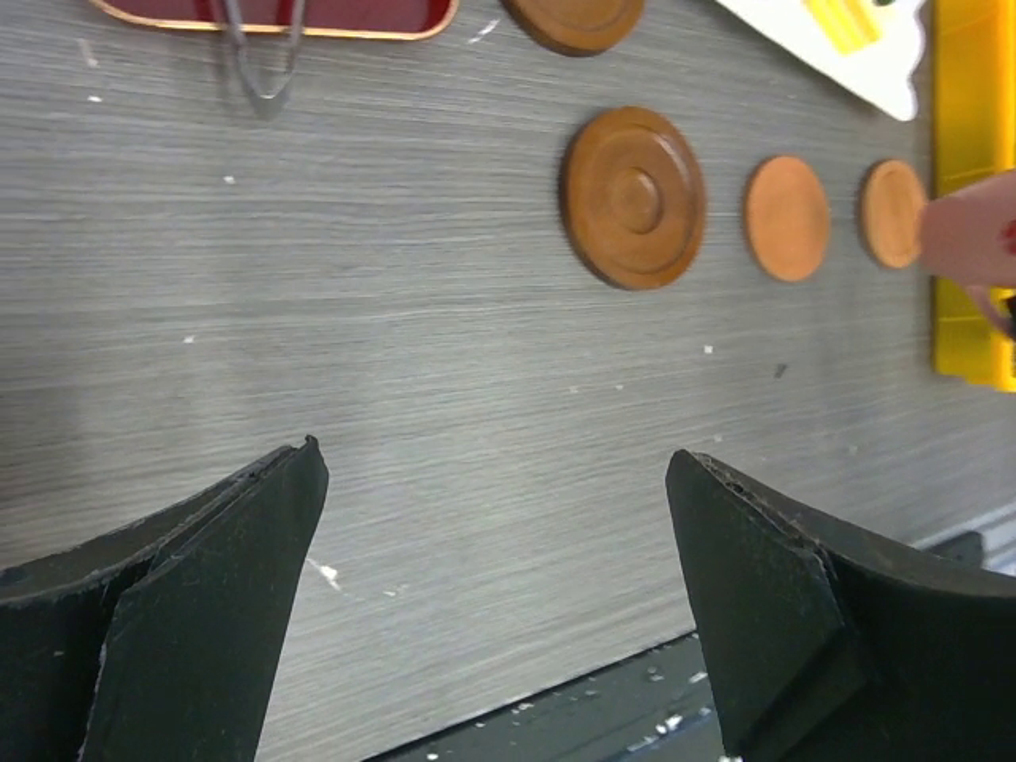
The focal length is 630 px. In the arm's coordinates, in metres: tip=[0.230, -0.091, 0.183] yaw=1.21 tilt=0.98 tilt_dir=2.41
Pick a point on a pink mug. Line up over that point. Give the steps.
Pink mug: pixel (969, 226)
Spot straight below the gripper: (328, 425)
Error right in the picture ~ 0.357 m
Error up in the picture ~ 0.116 m
Picture right, in the arm's axes = (cos(yaw), sin(yaw)) = (cos(1.21), sin(1.21)) = (0.353, 0.936)
Picture up, in the arm's axes = (-sin(yaw), cos(yaw)) = (-0.936, 0.353)
Move = error right * picture right + error up * picture up = 0.357 * (0.353, 0.936) + 0.116 * (-0.936, 0.353) = (0.017, 0.375) m
Goal = tip + move = (0.230, -0.091) + (0.017, 0.375) = (0.247, 0.284) m
Length of the move = sqrt(0.017**2 + 0.375**2) = 0.375 m
Lined up already (within 0.02 m)? 0.375 >= 0.02, so no
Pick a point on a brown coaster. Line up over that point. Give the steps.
Brown coaster: pixel (632, 186)
Spot straight below the gripper: (328, 425)
Error right in the picture ~ 0.178 m
Error up in the picture ~ 0.140 m
Picture right, in the arm's axes = (cos(yaw), sin(yaw)) = (cos(1.21), sin(1.21)) = (0.353, 0.936)
Picture up, in the arm's axes = (-sin(yaw), cos(yaw)) = (-0.936, 0.353)
Move = error right * picture right + error up * picture up = 0.178 * (0.353, 0.936) + 0.140 * (-0.936, 0.353) = (-0.068, 0.216) m
Goal = tip + move = (0.230, -0.091) + (-0.068, 0.216) = (0.162, 0.125) m
Length of the move = sqrt((-0.068)**2 + 0.216**2) = 0.226 m
Lined up already (within 0.02 m)? 0.226 >= 0.02, so no
